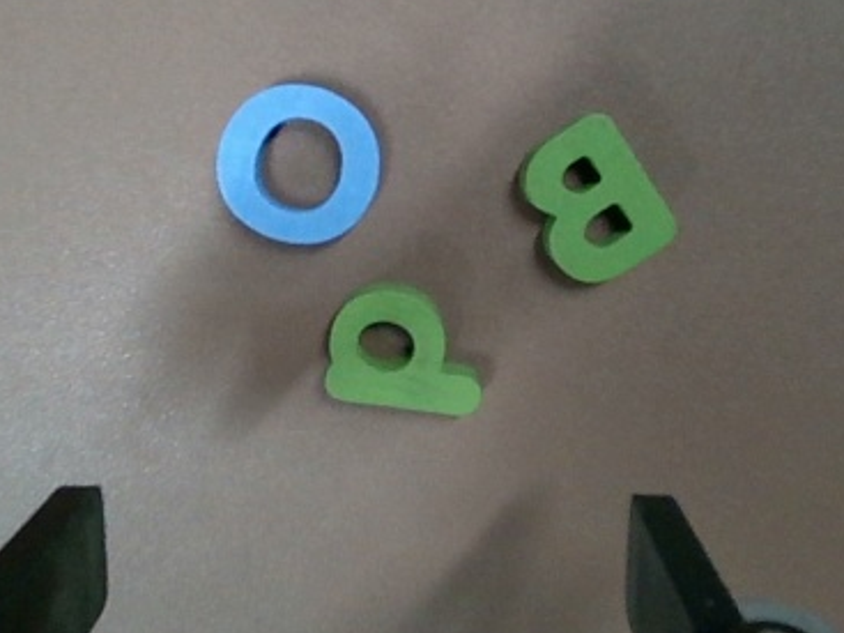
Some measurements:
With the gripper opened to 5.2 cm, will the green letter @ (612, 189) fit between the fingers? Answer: yes
